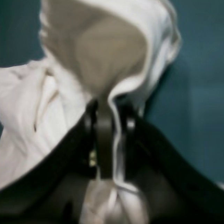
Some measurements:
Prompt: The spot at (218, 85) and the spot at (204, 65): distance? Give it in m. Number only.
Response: 0.018

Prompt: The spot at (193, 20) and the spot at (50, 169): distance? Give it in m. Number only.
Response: 0.145

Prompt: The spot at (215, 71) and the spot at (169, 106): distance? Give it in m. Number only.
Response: 0.041

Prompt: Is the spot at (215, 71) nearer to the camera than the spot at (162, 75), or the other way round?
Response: spot at (215, 71)

